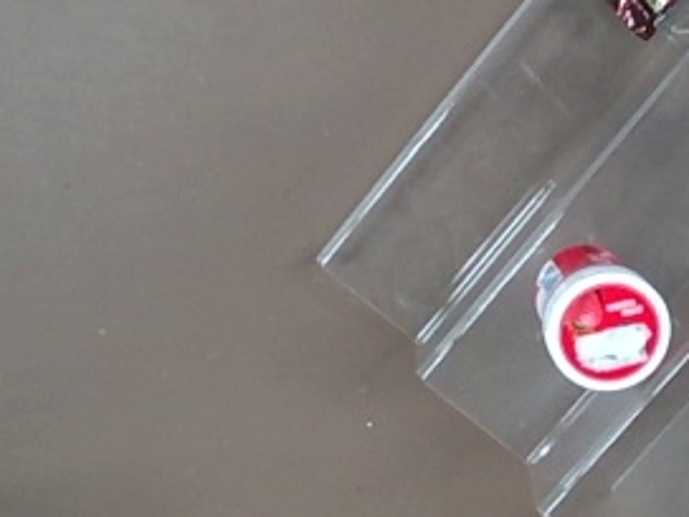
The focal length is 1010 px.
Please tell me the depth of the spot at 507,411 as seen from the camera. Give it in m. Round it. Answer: 0.60 m
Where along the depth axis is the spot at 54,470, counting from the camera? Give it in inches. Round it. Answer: 26 in
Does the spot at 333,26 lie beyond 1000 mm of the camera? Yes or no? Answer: no
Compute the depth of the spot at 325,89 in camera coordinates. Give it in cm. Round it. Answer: 60 cm
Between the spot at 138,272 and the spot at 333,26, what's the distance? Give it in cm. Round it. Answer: 19 cm
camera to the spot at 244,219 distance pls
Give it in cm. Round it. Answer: 62 cm
